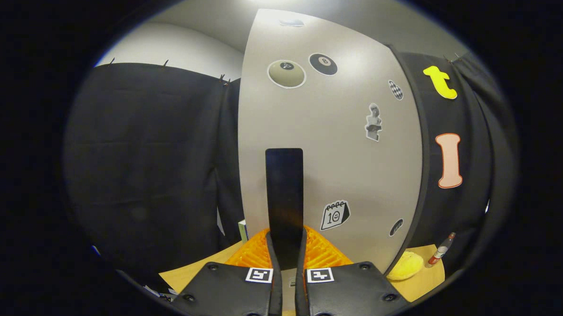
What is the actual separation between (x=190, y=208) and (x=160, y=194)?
183 millimetres

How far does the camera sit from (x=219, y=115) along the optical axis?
0.828 metres

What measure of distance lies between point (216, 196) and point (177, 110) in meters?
0.576

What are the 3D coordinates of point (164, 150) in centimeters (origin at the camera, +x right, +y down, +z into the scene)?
(-57.2, -5.1, 60.3)

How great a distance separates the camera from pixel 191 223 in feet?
2.153

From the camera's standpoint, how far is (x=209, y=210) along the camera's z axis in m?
0.751

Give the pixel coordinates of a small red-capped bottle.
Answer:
(441,249)

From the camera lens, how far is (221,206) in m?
0.791

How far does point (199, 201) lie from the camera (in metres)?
0.715

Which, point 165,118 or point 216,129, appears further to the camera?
point 216,129

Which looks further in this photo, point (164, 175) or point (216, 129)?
point (216, 129)

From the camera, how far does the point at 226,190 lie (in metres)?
0.787

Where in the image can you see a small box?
[242, 231]

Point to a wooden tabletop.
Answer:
[425, 282]

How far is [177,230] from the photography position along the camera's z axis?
59.2 cm

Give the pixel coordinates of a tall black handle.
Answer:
[284,187]

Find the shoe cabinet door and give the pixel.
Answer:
(335, 145)

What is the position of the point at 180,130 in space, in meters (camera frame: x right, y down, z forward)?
(-0.515, -0.166, 0.665)

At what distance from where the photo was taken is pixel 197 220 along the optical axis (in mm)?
686

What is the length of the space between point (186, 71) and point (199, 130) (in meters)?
0.443

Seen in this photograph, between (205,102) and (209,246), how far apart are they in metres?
0.951
